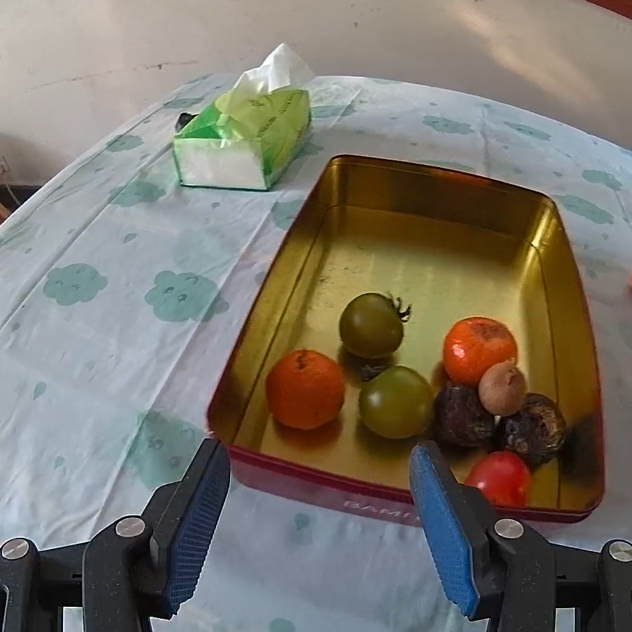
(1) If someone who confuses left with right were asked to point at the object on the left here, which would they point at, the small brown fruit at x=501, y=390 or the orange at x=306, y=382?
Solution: The small brown fruit.
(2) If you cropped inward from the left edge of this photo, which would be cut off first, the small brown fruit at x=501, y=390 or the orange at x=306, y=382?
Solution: The orange.
